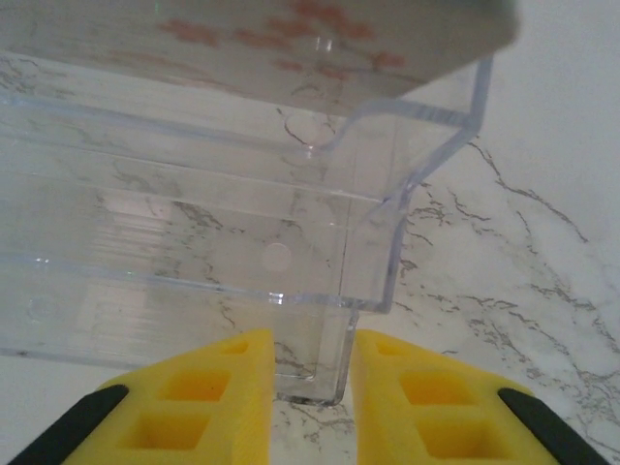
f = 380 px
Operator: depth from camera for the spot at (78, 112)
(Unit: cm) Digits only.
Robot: 11.0
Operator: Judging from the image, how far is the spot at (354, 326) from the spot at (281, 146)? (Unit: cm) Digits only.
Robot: 5.9
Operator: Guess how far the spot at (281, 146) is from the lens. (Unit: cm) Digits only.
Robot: 11.6
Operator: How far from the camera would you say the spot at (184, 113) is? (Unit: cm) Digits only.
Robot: 11.3
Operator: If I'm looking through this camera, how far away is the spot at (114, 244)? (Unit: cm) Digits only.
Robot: 10.9
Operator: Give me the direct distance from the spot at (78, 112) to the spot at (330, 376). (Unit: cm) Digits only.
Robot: 10.8
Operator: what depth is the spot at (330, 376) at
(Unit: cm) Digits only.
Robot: 11.4
